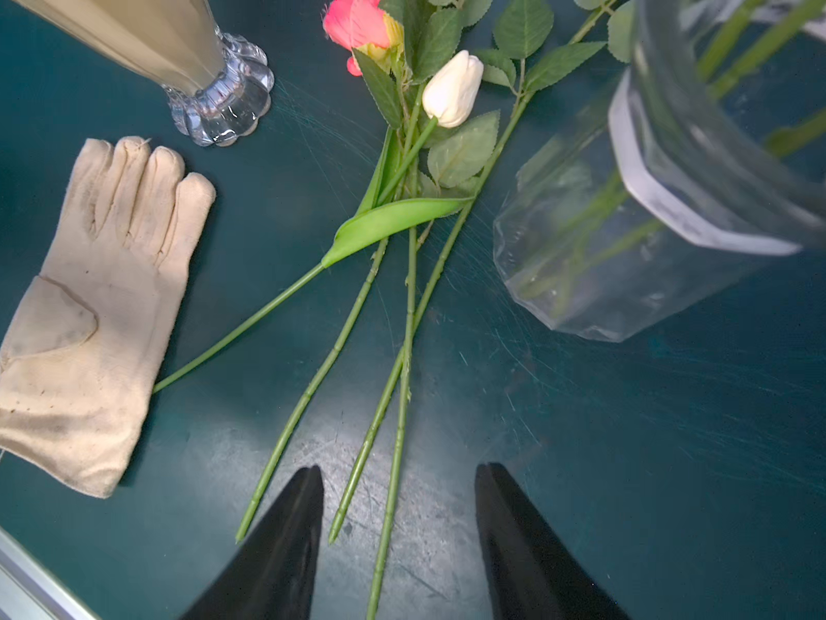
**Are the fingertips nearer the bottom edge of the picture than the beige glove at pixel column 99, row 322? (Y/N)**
Y.

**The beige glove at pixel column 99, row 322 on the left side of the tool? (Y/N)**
Y.

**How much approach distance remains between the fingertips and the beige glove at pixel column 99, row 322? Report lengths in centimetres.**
17.5

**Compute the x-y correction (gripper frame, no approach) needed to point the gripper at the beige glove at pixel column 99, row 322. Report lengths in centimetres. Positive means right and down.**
(-23.6, 5.5)

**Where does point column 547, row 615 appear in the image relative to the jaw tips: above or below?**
Below.

